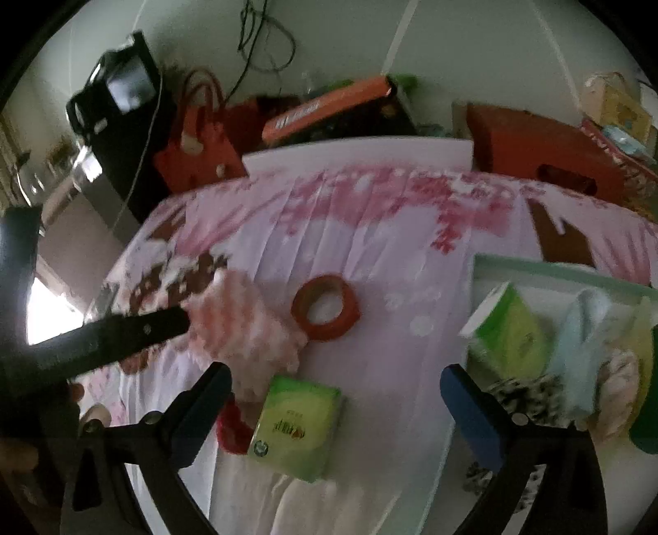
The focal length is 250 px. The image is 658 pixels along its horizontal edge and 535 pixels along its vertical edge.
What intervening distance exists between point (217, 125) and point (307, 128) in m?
0.195

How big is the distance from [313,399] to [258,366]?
44 mm

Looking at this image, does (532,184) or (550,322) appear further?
(532,184)

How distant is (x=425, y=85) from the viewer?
0.431 meters

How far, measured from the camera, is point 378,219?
0.269 m

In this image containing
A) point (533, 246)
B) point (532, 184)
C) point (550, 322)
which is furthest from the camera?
point (532, 184)

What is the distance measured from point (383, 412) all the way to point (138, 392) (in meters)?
0.253

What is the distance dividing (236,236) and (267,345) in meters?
0.198

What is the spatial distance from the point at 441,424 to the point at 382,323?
0.090m

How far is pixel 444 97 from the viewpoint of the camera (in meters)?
0.439

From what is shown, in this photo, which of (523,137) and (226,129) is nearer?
(523,137)

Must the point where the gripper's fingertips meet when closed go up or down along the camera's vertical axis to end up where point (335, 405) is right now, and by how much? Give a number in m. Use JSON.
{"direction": "down", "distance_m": 0.034}

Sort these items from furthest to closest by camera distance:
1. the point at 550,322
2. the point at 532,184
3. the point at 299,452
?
1. the point at 532,184
2. the point at 550,322
3. the point at 299,452

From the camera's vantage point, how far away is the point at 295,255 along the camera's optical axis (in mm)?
262

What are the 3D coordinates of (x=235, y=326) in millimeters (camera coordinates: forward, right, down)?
(183, -76, 28)

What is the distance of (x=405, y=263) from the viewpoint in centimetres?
22.5

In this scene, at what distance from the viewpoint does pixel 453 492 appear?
4.19 inches

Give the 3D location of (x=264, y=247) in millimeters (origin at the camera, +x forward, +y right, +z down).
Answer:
(282, -79, -51)

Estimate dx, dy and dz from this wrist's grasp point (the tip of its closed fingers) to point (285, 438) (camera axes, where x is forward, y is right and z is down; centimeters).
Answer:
(0.4, -3.0, 5.3)

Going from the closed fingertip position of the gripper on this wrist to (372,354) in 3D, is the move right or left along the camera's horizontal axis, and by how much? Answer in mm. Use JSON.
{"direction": "right", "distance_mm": 28}

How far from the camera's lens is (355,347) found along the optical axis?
18.7 cm

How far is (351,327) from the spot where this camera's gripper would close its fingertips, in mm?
71

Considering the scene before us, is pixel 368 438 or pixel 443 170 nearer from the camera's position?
pixel 368 438

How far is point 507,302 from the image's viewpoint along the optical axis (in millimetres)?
125

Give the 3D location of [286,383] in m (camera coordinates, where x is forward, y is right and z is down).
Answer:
(0.156, -0.030, 0.060)

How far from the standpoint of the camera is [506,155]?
0.984 ft

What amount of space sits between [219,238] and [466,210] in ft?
1.037
